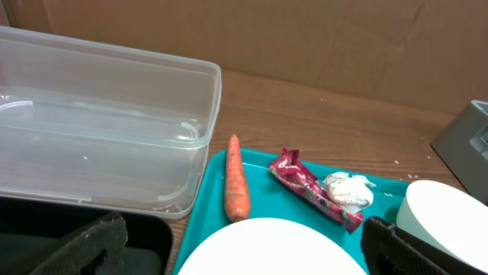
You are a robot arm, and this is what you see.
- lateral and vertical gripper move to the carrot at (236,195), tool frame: 8 mm left and 102 mm down
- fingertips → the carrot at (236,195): 177 mm
